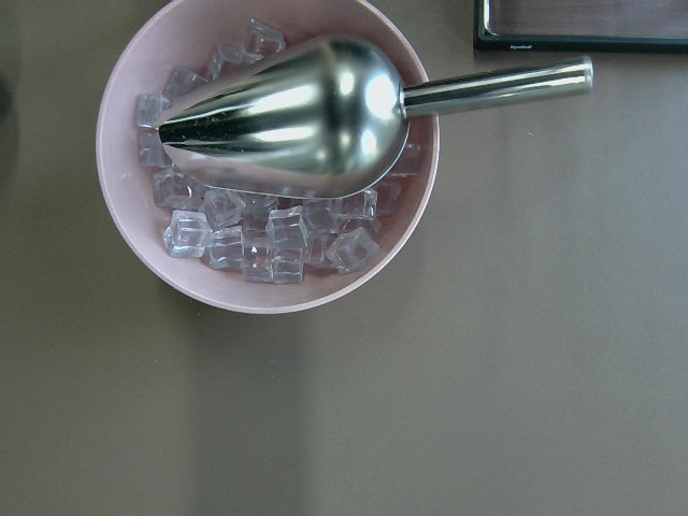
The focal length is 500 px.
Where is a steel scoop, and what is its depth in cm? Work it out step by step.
Position in the image: (312, 123)
Edges: (348, 37), (399, 155)
Size in pixels = sqrt((399 - 348)**2 + (155 - 37)**2) = 129 px
True size ~ 7.1 cm
Distance from the camera = focal length * true size / size in pixels = 500 * 7.1 / 129 = 27.5 cm
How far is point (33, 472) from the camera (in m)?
0.387
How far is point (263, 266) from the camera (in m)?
0.333
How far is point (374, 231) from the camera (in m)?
0.323
